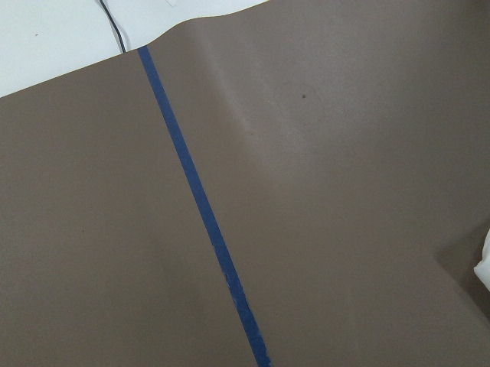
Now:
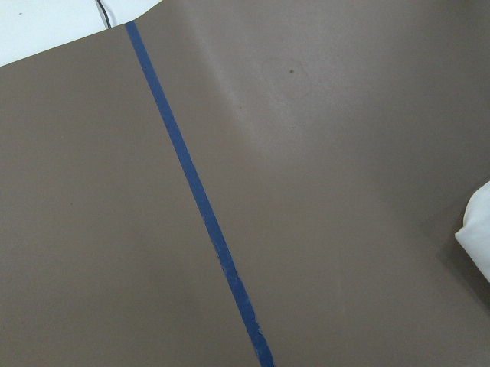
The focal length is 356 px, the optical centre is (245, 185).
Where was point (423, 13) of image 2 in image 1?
[439, 35]
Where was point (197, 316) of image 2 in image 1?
[207, 349]
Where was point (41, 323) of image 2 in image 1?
[52, 353]
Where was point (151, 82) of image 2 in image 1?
[163, 108]
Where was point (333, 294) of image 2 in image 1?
[346, 329]
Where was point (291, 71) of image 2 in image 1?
[303, 96]
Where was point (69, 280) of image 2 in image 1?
[79, 308]
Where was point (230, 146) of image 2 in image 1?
[241, 173]
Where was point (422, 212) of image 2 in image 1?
[439, 243]
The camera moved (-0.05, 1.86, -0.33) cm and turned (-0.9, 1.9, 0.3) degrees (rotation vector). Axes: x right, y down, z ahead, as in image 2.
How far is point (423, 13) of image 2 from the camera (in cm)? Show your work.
Same point in image 1: (439, 35)
Lens distortion: small
With the camera's turn undone = (439, 35) rotated by (0.9, -1.9, -0.3) degrees = (424, 30)
Parallax in y = 30 - 13 = 17 px
Pixels from centre = 30 - 185 = -155 px
Depth = (focal length * move down - pixels from centre * move ahead) / parallax = (356 * 1.86 - (-155) * (-0.33)) / 17 = (662.16 - 51.15) / 17 = 611.01 / 17 = 35.9 cm
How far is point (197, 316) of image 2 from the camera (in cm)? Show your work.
Same point in image 1: (207, 349)
Lens distortion: small
With the camera's turn undone = (207, 349) rotated by (0.9, -1.9, -0.3) degrees = (196, 343)
Parallax in y = 343 - 316 = 27 px
Pixels from centre = 343 - 185 = 158 px
Depth = (focal length * move down - pixels from centre * move ahead) / parallax = (356 * 1.86 - 158 * (-0.33)) / 27 = (662.16 - (-52.14)) / 27 = 714.3 / 27 = 26.5 cm
